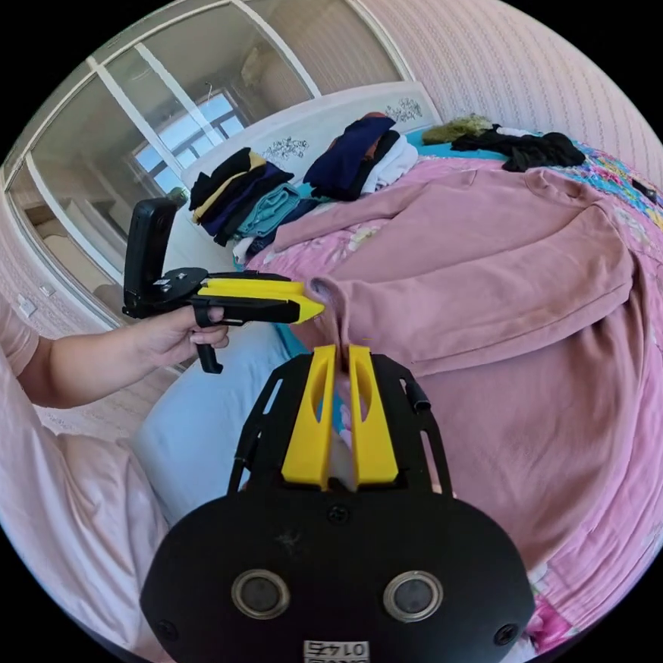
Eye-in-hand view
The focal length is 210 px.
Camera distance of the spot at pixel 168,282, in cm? 16.2
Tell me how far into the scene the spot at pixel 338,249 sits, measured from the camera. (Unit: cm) 37.4
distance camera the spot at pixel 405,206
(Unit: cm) 36.8
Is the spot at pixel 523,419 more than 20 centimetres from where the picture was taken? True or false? false
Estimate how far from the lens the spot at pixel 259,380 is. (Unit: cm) 32.4
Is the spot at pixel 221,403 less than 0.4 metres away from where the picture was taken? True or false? true
